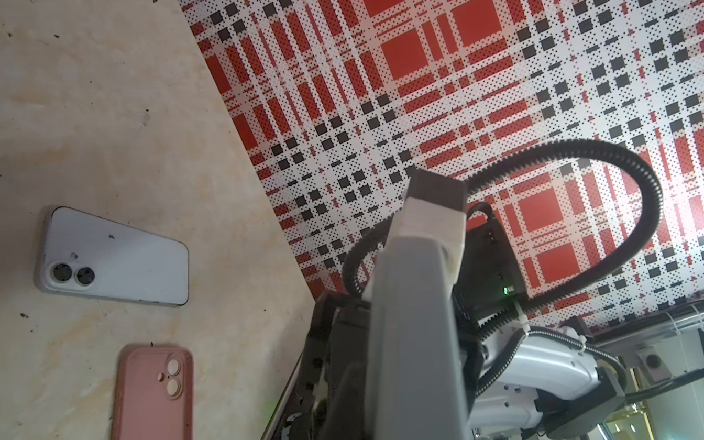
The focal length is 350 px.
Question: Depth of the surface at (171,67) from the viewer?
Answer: Around 0.539m.

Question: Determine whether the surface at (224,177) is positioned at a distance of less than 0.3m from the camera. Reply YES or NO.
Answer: NO.

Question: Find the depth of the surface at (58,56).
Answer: Around 0.383m.

